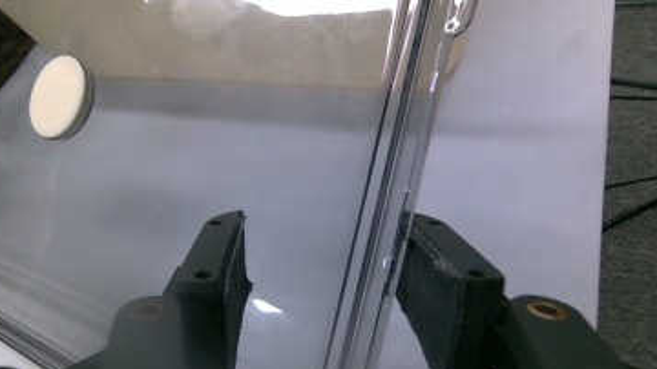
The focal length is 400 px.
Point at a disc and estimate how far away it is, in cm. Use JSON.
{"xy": [61, 97], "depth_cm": 26.0}
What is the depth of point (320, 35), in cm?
18.6
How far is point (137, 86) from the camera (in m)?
0.264
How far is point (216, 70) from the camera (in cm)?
23.1
